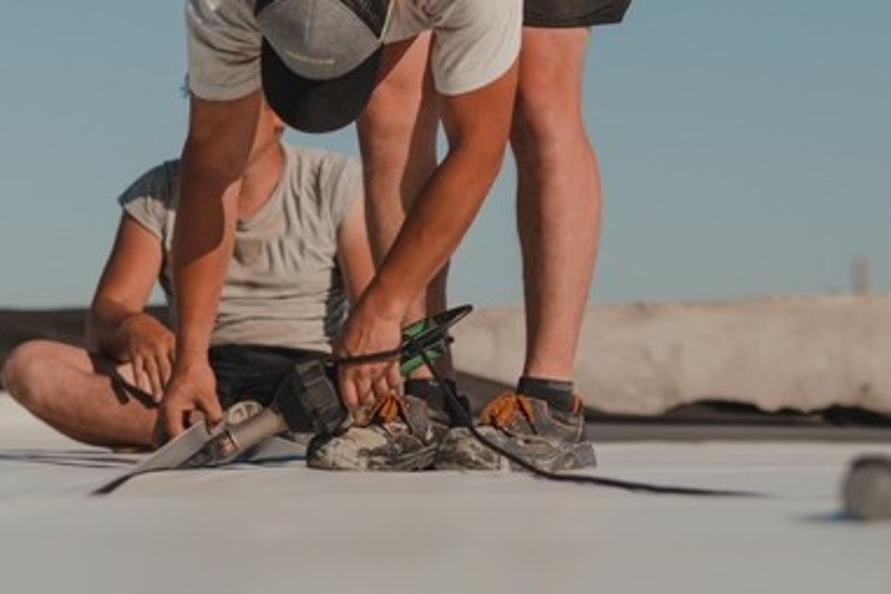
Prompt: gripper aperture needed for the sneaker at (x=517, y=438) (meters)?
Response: 0.09 m.

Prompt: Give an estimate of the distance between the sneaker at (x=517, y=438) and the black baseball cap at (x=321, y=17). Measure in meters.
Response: 0.68 m.

